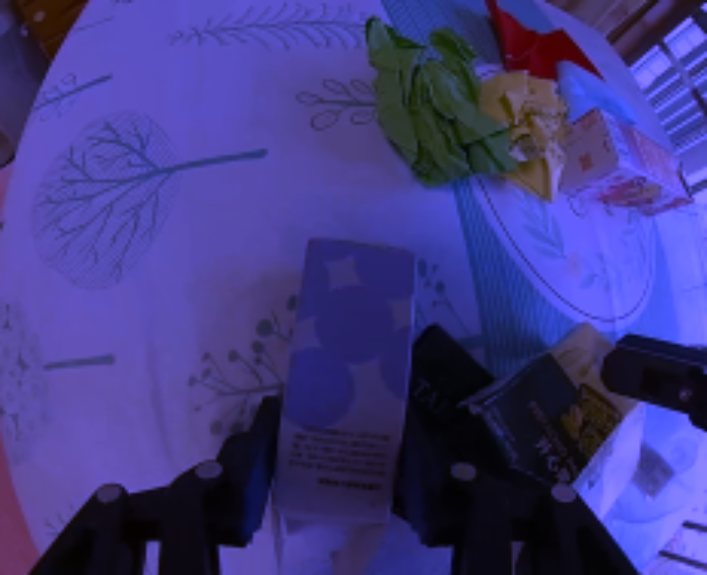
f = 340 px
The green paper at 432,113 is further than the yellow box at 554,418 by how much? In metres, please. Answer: ~0.037 m
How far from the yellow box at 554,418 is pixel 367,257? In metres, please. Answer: ~0.082 m
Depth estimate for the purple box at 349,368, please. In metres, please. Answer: ~0.092 m
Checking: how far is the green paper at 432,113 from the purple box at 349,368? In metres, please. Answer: ~0.110 m
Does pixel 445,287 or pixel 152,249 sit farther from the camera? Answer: pixel 445,287
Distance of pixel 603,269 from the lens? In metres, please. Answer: ~0.177 m
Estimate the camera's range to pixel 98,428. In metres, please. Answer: ~0.105 m
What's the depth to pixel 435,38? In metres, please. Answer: ~0.136 m
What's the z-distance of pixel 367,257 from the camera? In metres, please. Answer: ~0.101 m
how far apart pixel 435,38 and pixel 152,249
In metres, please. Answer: ~0.168 m
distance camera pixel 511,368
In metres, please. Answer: ~0.148 m
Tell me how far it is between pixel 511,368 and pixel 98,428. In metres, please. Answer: ~0.189 m
